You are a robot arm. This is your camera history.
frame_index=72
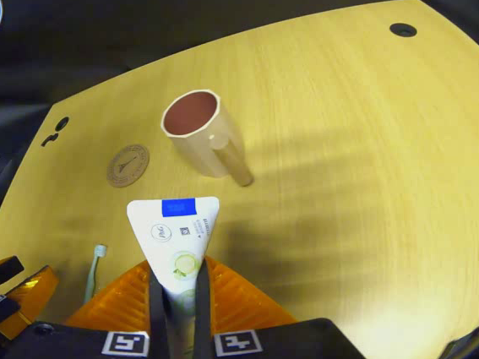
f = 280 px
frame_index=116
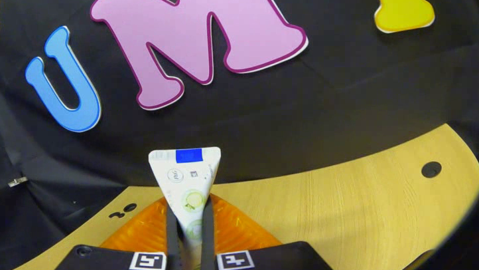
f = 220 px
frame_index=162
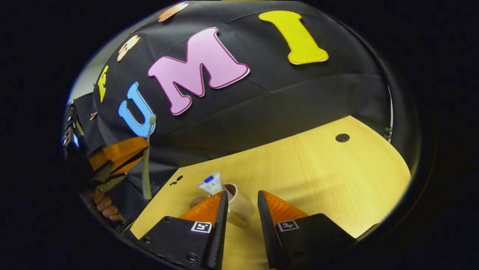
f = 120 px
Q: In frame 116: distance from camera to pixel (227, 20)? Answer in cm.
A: About 30.8 cm.
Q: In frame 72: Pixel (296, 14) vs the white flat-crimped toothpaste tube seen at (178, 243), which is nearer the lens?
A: The white flat-crimped toothpaste tube seen at (178, 243) is closer.
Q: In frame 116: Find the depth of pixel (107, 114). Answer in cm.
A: Around 48.8 cm.
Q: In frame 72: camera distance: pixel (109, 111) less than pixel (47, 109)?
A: Yes
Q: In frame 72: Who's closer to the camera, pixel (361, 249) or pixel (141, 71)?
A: It's pixel (361, 249).
